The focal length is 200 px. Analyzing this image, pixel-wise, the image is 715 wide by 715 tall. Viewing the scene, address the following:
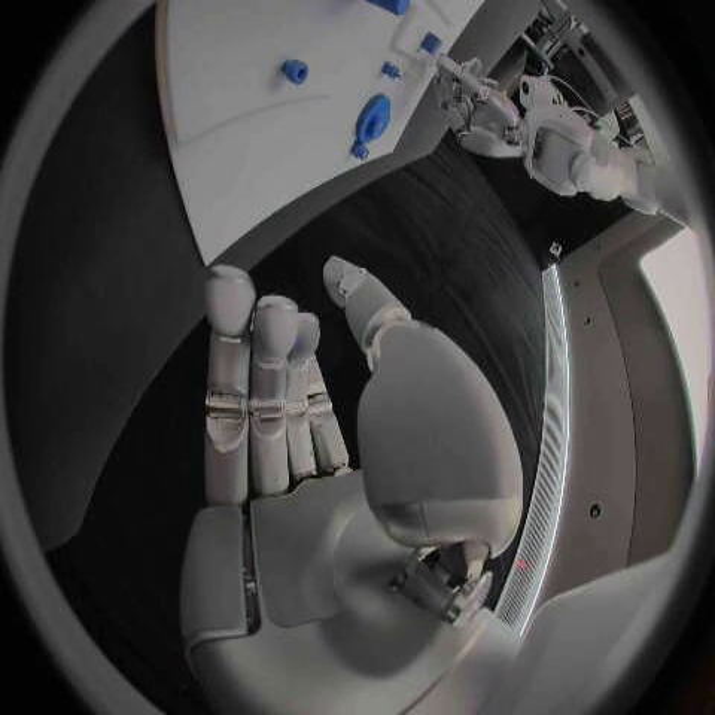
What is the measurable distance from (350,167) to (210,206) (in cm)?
22.0

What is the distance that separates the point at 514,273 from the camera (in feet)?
4.916

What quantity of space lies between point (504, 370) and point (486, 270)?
601mm

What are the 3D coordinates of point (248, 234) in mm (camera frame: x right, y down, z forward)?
(-122, -114, 200)

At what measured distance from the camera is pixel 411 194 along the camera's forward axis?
1.077 meters

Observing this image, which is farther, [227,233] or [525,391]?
[525,391]

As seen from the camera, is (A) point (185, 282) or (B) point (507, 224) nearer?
(A) point (185, 282)

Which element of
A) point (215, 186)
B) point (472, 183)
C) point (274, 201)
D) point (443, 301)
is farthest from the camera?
point (472, 183)

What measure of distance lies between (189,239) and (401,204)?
114.9 cm

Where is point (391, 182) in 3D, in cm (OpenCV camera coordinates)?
(23.4, -84.0, 102.9)

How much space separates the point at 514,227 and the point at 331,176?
114.68 inches

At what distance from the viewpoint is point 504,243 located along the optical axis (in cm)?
154.8

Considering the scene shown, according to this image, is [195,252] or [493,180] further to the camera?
[493,180]

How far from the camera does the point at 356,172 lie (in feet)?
0.990

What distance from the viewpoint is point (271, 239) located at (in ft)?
0.804

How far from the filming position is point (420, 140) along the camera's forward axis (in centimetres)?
39.8

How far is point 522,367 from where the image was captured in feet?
3.963

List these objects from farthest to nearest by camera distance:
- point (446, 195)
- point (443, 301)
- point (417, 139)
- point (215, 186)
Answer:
point (446, 195)
point (443, 301)
point (417, 139)
point (215, 186)

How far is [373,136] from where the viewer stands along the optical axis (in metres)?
0.202

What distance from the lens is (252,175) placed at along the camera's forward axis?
0.137 m

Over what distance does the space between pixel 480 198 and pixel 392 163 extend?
194.2cm

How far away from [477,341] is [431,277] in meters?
0.409

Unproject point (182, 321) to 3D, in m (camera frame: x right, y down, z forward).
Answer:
(-0.197, -0.033, 0.182)
